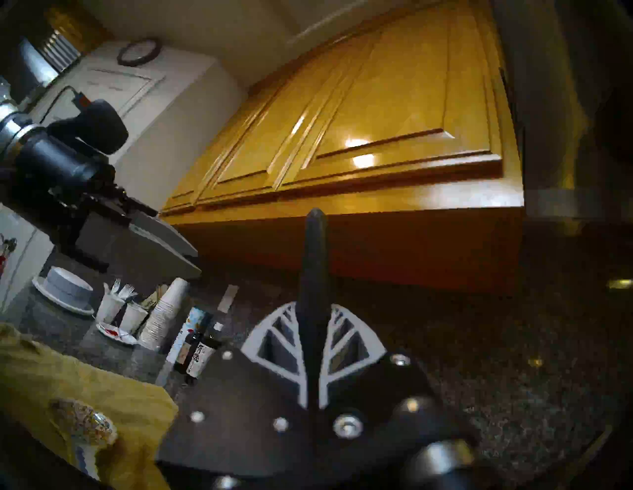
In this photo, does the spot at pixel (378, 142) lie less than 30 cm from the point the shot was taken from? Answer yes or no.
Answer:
no
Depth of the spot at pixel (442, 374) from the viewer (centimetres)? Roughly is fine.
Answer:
approx. 42 cm
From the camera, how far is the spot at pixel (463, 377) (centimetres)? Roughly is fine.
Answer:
approx. 39 cm
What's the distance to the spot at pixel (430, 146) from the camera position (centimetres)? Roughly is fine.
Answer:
approx. 34 cm
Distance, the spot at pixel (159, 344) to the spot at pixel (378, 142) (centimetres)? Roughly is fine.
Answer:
approx. 97 cm
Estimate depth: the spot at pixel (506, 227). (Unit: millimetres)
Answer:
approx. 273 mm
